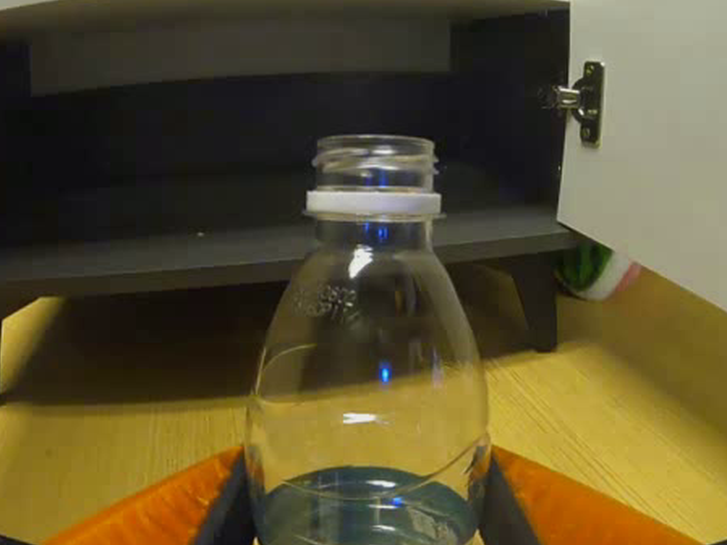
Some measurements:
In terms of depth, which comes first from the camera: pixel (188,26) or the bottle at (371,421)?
The bottle at (371,421)
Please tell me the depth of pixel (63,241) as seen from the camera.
0.324 metres
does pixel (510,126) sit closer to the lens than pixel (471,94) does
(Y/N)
Y
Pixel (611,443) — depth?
0.297 metres
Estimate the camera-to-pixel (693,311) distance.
0.441 metres
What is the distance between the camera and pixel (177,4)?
0.296 metres
